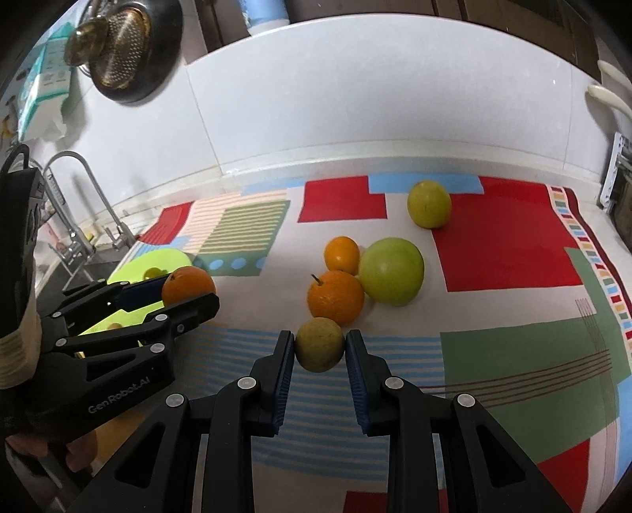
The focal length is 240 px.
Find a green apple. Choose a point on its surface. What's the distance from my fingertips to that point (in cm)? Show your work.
Where the fingertips would meet: pixel (321, 338), depth: about 12.9 cm
Green apple: pixel (391, 266), depth: about 15.6 cm
Forward = object depth - fingertip depth = 15.6 - 12.9 = 2.7 cm
Right of the fingertips: about 4.7 cm
Down from the fingertips: about -4.0 cm
Total distance = sqrt(forward^2 + right^2 + down^2) = sqrt(2.7^2 + 4.7^2 + (-4.0)^2) = 6.7 cm
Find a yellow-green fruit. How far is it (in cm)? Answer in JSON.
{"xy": [319, 344], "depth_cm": 11.3}
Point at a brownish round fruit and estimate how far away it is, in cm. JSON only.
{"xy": [187, 282], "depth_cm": 14.2}
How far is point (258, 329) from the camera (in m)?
0.188
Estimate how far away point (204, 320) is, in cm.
14.2
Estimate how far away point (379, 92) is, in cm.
24.0
